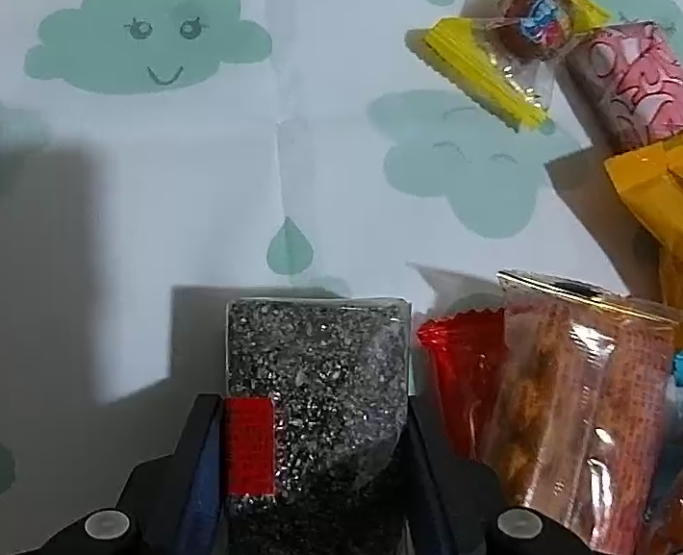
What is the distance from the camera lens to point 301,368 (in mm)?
109

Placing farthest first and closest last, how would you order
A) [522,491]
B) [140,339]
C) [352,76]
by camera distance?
[352,76] → [140,339] → [522,491]

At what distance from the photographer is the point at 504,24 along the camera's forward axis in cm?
15.9

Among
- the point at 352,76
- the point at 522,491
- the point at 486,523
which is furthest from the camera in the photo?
the point at 352,76

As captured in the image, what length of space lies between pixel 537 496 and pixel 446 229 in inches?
2.93

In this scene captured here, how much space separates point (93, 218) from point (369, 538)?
98 mm

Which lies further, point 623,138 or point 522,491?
point 623,138

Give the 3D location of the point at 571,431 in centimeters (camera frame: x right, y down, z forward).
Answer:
(4.9, 3.2, 11.6)

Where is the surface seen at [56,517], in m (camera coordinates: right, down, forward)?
(-0.066, 0.057, 0.119)

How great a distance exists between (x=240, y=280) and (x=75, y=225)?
0.044 metres

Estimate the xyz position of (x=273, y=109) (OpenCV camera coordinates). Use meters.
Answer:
(-0.018, -0.045, 0.155)

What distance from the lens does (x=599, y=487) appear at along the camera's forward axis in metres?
0.114

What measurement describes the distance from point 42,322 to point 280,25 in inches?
4.14

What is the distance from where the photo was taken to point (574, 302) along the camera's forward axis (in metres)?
0.126

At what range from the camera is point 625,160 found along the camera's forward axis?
15.2 centimetres

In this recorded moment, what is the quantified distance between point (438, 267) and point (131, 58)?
0.102 m

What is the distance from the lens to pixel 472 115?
168 mm

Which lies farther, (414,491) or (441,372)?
(441,372)

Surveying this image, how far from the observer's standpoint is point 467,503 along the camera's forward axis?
0.085 m

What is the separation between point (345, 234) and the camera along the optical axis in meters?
0.151

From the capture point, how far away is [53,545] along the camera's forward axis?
0.226ft

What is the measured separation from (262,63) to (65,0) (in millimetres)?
64
